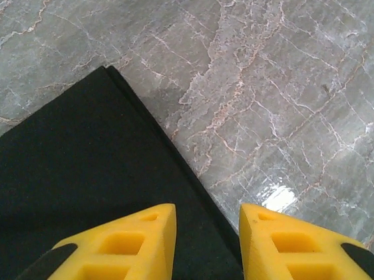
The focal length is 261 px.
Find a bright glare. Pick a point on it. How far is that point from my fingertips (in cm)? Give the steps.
Where the fingertips would meet: pixel (208, 216), depth ~ 9.3 cm
Bright glare: pixel (279, 196), depth ~ 15.6 cm
Ahead = object depth - fingertip depth = 15.6 - 9.3 = 6.3 cm
Right of the fingertips ~ 4.3 cm
Down from the fingertips ~ 1.2 cm
Straight-line distance = sqrt(ahead**2 + right**2 + down**2) = sqrt(6.3**2 + 4.3**2 + 1.2**2) = 7.7 cm
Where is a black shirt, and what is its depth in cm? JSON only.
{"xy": [73, 168], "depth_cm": 13.3}
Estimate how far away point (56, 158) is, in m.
0.13
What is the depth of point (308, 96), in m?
0.16
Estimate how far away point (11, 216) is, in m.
0.13
